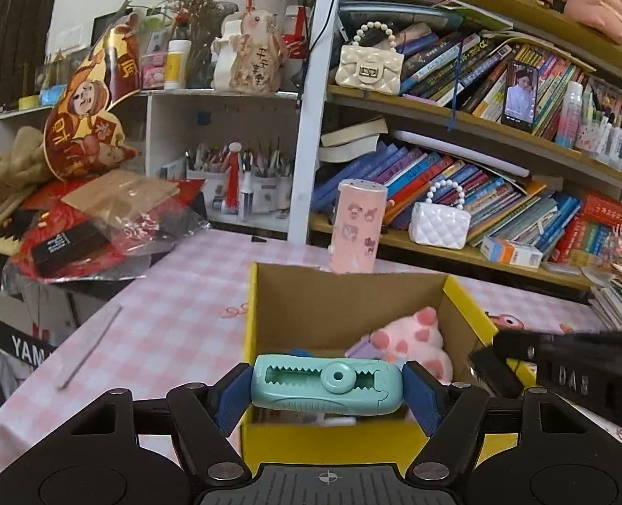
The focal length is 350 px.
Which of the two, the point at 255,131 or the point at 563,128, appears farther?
the point at 255,131

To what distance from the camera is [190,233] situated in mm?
624

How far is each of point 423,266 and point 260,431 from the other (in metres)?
0.649

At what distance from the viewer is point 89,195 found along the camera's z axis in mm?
687

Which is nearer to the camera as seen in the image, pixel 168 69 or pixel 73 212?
pixel 73 212

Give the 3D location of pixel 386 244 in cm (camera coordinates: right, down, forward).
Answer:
(16.0, -1.9, 73.4)

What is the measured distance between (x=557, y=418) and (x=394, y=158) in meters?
0.720

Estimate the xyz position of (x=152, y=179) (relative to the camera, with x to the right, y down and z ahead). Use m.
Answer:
(-0.365, -0.172, 0.740)

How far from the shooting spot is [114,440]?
6.3 centimetres

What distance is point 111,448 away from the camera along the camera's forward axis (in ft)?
0.195

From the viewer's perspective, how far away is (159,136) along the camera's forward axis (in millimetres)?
822

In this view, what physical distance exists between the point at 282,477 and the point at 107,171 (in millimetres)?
954

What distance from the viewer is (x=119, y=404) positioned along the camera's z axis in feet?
0.259

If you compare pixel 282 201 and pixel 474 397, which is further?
pixel 282 201

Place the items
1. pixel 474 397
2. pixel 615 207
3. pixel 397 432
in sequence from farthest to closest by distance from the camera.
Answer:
pixel 615 207 > pixel 397 432 > pixel 474 397

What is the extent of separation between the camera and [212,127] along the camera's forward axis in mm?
989

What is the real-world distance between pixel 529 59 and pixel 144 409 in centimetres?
86.1

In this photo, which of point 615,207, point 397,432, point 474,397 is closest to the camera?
point 474,397

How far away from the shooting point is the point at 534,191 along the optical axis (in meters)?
0.681

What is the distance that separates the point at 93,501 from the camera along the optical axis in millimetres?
43

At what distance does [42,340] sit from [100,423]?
45.48 inches

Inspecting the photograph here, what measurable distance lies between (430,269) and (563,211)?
1.247 ft

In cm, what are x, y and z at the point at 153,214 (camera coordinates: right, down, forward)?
(-30.8, -7.9, 63.7)
